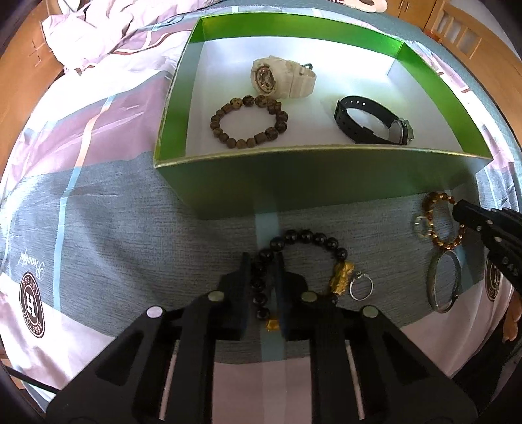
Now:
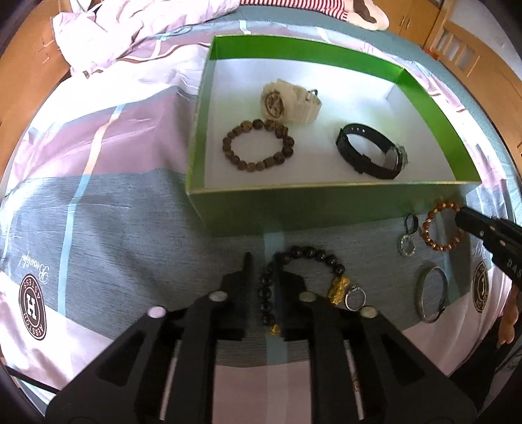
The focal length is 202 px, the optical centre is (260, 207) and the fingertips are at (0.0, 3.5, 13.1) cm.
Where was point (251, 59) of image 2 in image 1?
[241, 38]
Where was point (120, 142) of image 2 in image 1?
[109, 131]
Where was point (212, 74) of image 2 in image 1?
[199, 54]
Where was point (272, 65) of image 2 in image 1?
[263, 42]
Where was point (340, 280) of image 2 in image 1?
[343, 267]
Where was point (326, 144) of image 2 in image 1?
[324, 119]
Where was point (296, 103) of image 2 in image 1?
[288, 75]
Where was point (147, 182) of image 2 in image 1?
[134, 168]
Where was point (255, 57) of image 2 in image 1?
[245, 35]
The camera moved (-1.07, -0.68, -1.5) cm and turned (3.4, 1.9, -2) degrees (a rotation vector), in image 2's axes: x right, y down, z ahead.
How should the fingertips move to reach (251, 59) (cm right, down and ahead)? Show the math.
Same point in image 1: (241, 38)
Lens distortion: too large to triangulate
Depth ≈ 19.4 cm
Right of the camera ≈ -1.1 cm
Down from the camera ≈ -17.9 cm
From the fingertips = (right, down, depth) - fingertips = (-1.1, -17.9, 19.4) - (0.0, 3.5, 13.1) = (-1.1, -21.4, 6.3) cm
Between the fingers? no
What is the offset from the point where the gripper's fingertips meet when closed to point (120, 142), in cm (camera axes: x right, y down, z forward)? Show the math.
Same point in image 1: (109, 131)
Lens distortion: too large to triangulate
Depth ≈ 17.5 cm
Right of the camera ≈ -15.5 cm
Down from the camera ≈ -7.2 cm
From the fingertips = (right, down, depth) - fingertips = (-15.5, -7.2, 17.5) - (0.0, 3.5, 13.1) = (-15.5, -10.7, 4.4) cm
Between the fingers? no
